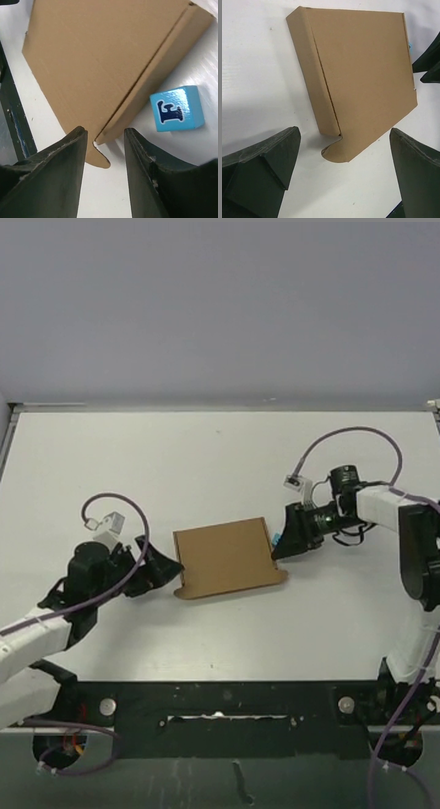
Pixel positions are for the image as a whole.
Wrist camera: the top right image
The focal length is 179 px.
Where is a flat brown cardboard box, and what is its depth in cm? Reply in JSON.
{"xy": [361, 68], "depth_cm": 21.7}
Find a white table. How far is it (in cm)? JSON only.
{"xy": [243, 77], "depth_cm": 15.3}
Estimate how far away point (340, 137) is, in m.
0.198
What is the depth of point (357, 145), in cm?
21.0
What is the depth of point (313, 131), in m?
0.205
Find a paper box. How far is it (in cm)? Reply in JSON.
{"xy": [361, 77], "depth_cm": 21.7}
